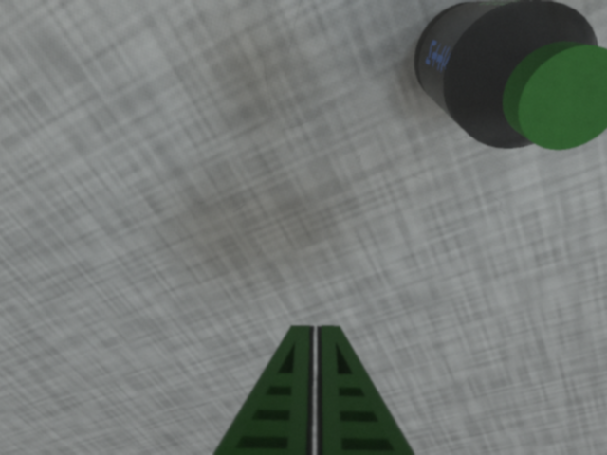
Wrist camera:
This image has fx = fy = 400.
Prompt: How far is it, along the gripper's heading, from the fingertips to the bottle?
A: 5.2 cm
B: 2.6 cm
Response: A

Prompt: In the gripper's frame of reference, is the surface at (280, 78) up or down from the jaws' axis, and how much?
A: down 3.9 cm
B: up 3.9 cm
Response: B

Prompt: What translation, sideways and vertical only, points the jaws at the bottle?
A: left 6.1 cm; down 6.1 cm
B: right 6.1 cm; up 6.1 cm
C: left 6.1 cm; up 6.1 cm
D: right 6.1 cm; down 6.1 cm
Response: B

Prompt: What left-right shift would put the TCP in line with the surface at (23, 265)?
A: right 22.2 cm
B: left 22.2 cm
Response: B

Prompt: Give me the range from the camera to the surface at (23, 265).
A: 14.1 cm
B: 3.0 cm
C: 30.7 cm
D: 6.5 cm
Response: C

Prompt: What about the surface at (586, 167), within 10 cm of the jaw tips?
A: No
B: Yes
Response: A

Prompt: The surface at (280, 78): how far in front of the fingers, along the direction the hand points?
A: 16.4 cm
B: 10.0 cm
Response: A

